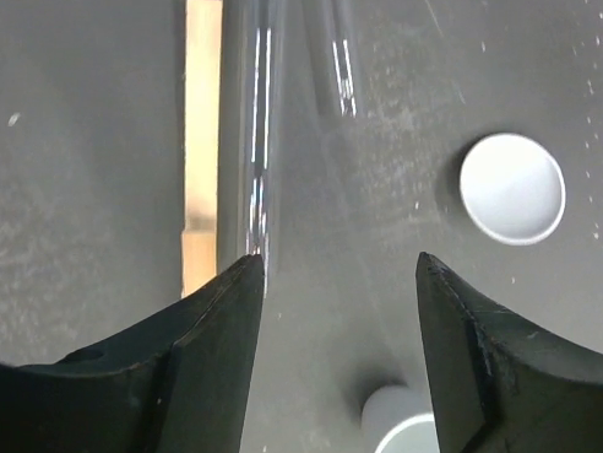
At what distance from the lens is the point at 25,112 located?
181 millimetres

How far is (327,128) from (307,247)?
54mm

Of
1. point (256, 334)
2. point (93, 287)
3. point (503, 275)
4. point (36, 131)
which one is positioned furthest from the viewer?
point (503, 275)

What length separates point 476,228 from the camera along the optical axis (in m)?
0.235

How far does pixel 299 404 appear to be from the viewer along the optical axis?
0.241 m

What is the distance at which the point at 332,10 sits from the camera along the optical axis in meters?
0.192

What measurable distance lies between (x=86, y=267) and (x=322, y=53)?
0.131m

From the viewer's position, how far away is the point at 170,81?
7.40 inches

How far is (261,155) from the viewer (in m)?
0.203

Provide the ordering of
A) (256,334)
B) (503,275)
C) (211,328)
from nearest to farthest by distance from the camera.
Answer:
(211,328) → (256,334) → (503,275)

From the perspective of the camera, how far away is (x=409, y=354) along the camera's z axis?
0.809 ft

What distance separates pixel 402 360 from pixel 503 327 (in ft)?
0.551

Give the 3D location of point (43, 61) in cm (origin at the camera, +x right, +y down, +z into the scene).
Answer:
(-9.4, -6.0, 17.8)

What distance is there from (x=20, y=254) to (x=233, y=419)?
5.08 inches

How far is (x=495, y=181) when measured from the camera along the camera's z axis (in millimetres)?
221

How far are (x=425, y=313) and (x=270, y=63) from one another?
120mm

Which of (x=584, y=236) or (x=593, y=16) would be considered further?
(x=584, y=236)

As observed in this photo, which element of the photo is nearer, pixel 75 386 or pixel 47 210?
pixel 75 386

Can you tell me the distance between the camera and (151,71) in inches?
7.30

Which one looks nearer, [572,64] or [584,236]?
[572,64]

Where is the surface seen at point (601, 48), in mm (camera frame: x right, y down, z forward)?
(149, -88, 222)

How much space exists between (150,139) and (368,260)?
0.110 metres

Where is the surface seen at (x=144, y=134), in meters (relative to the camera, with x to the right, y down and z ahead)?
(-0.062, -0.036, 0.191)
